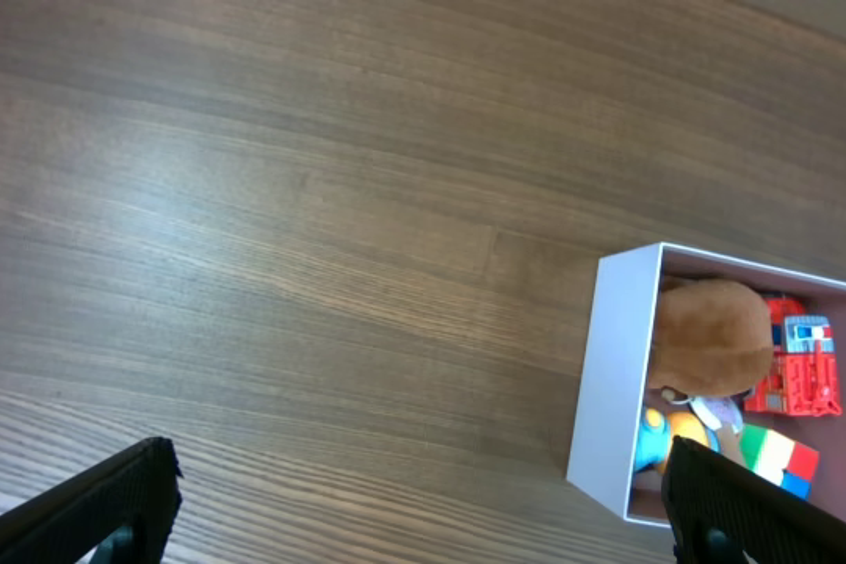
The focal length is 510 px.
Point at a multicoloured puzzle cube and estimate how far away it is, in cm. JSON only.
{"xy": [779, 459], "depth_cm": 39.0}
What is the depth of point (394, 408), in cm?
40.9
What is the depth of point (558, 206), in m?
0.442
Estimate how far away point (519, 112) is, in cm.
44.6
